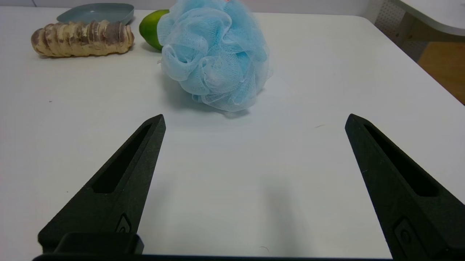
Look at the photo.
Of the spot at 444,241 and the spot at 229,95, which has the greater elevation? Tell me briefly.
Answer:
It's the spot at 444,241.
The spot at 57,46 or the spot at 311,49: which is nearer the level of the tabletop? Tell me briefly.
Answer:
It's the spot at 311,49.
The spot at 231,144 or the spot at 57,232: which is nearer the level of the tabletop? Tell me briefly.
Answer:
The spot at 231,144 is lower.
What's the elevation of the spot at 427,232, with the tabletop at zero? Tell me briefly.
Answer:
Its height is 123 mm.
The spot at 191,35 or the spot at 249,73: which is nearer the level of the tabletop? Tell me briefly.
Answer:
The spot at 249,73 is lower.
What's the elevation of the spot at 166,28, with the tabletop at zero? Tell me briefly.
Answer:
It's 87 mm up.
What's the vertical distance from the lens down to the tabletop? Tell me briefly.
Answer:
It's 186 mm up.
